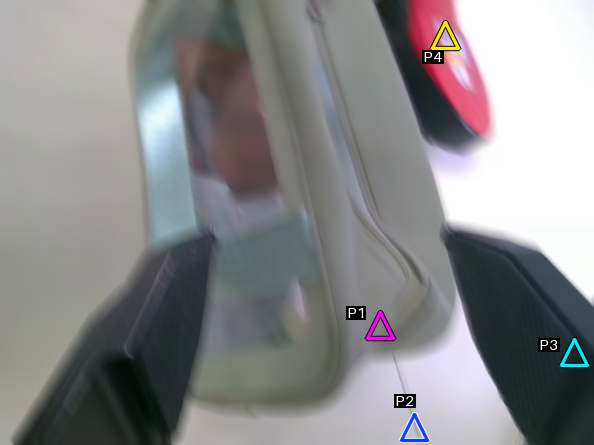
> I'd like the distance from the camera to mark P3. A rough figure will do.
6 centimeters or so.
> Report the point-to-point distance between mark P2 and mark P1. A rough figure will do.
Roughly 26 centimeters.
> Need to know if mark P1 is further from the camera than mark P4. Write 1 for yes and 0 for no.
0
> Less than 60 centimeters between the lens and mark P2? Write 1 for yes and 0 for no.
1
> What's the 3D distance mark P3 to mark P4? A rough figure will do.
roughly 47 centimeters
